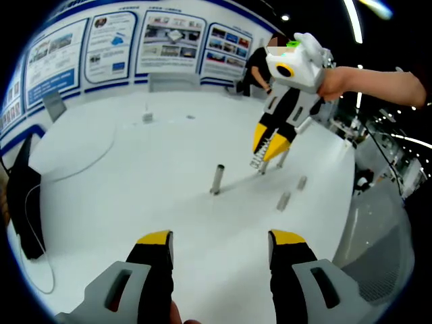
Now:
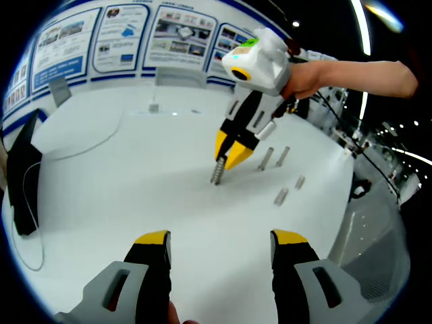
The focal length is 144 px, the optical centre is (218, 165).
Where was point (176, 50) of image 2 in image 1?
[167, 54]
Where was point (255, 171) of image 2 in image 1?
[256, 176]
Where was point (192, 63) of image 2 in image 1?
[184, 65]
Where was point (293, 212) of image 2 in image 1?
[296, 215]
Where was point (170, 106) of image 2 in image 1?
[165, 114]
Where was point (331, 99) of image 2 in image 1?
hidden
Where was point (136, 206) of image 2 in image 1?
[137, 224]
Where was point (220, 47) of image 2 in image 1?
[211, 47]
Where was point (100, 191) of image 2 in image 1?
[101, 211]
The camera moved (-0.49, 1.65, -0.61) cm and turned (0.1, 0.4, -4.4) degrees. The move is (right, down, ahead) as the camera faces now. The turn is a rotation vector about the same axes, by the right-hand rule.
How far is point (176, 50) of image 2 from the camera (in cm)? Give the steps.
In image 1: (167, 54)
Lens distortion: too large to triangulate
Depth by eye ≈ 148.6 cm
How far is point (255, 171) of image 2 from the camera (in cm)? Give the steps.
In image 1: (256, 176)
Lens distortion: small
Without the rotation = (256, 176) rotated by (-0.1, -0.4, 4.4) degrees = (254, 179)
Parallax in y = 179 - 171 = 8 px, too small to triangulate
Depth by eye ≈ 31.0 cm
